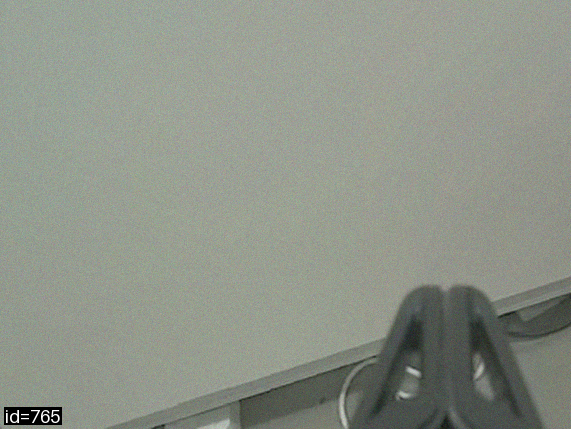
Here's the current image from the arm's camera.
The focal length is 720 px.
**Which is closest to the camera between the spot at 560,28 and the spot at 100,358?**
Looks like the spot at 560,28.

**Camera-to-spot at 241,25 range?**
I'd estimate 65.8 cm.

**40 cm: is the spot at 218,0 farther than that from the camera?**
yes

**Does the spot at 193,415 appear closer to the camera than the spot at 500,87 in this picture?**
no

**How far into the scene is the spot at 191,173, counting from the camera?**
Around 73.8 cm.

